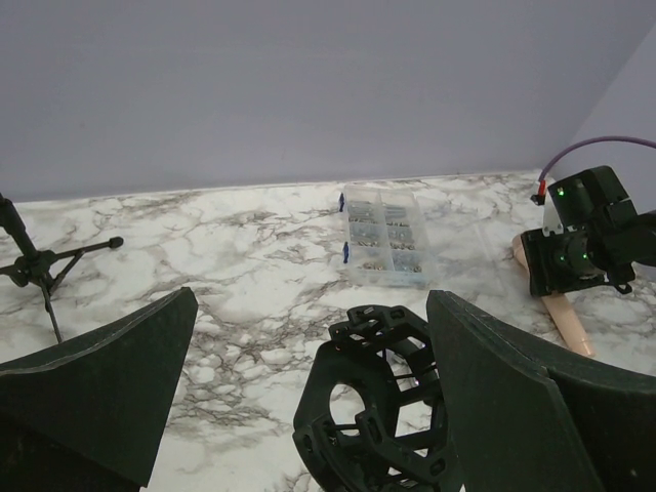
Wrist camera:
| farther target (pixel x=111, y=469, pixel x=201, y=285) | Pixel x=201, y=285. |
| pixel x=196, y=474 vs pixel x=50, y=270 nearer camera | Pixel x=196, y=474. |
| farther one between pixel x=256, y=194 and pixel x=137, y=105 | Pixel x=256, y=194. |
